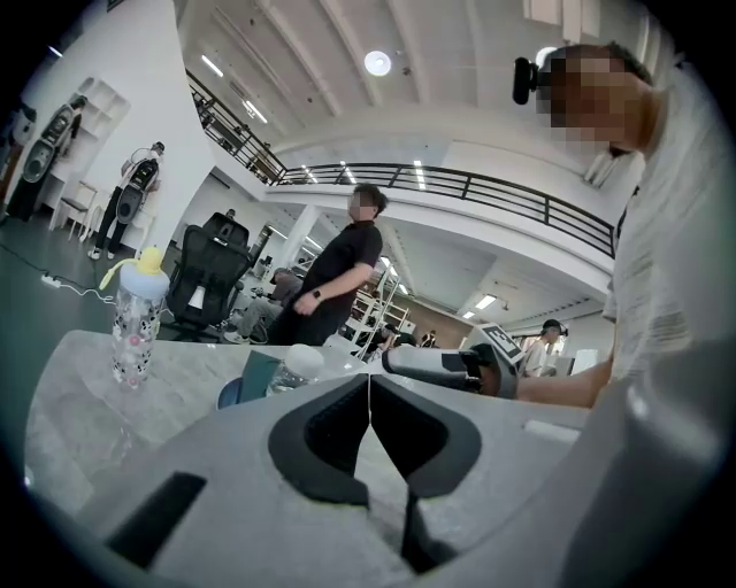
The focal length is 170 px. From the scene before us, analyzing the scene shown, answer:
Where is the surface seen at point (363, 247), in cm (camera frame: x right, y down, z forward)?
(-2.5, -27.5, 108.4)

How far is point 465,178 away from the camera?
2.434 m

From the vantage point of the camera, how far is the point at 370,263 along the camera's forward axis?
1.067 meters

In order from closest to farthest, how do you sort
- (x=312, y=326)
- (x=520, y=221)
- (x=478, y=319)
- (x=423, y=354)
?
(x=423, y=354) < (x=312, y=326) < (x=520, y=221) < (x=478, y=319)

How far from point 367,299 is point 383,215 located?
1317 mm

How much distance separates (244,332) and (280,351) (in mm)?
1542

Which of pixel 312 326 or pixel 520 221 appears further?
pixel 520 221

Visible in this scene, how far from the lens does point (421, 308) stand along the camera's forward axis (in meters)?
5.565

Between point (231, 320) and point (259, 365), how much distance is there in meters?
2.306

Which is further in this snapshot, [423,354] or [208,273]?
[208,273]

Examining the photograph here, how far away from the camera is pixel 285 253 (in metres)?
3.085

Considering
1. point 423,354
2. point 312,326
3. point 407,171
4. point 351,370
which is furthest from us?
point 407,171

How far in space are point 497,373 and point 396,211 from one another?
2668 mm

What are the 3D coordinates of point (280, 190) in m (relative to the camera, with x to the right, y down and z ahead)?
(-2.251, -2.587, 3.817)

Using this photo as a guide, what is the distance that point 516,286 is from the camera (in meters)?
2.814

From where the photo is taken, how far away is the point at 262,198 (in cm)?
413.4

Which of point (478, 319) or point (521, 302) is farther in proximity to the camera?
point (478, 319)

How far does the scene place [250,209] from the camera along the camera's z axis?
4.436m

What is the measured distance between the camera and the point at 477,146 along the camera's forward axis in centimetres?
256.3

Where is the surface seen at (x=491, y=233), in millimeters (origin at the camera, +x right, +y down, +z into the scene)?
(1569, -723, 1874)

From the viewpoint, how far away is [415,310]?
5.605 m

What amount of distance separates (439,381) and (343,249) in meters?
1.053

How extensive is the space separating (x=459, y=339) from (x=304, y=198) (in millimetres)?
5695
